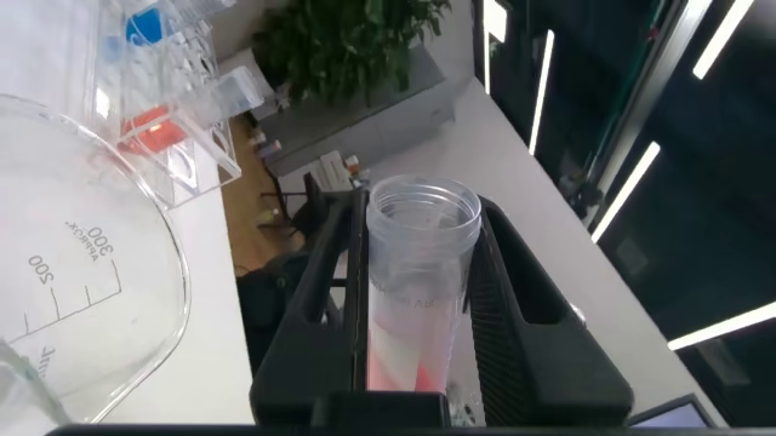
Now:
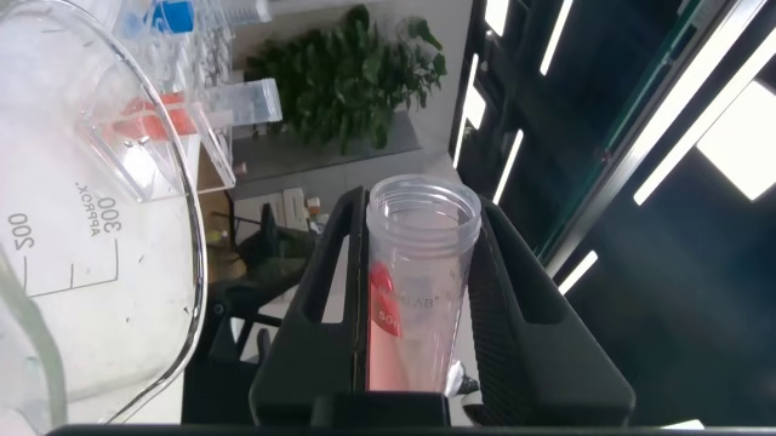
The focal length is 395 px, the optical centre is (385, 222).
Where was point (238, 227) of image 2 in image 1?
[287, 202]
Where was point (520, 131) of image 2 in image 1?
[550, 31]
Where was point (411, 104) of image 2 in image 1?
[425, 35]
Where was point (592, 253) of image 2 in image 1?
[653, 145]
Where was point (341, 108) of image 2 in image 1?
[354, 59]
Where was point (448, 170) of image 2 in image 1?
[479, 96]
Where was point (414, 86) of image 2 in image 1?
[423, 15]
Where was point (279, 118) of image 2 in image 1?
[261, 101]
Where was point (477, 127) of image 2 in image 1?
[502, 40]
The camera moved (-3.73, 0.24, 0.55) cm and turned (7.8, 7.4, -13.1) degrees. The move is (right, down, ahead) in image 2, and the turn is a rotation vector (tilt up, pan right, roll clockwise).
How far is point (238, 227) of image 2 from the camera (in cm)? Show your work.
Same point in image 1: (287, 202)
Lens distortion: small
Corrected for the turn = (287, 202) rotated by (-7.8, -7.4, 13.1) degrees = (233, 227)
Shift in x = 233 - 238 = -5 px, too small to triangulate
Depth ≈ 321.0 cm
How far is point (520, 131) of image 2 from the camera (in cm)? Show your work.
Same point in image 1: (550, 31)
Lens distortion: small
Corrected for the turn = (550, 31) rotated by (-7.8, -7.4, 13.1) degrees = (516, 133)
Shift in x = 516 - 520 = -4 px, too small to triangulate
Depth ≈ 452.7 cm
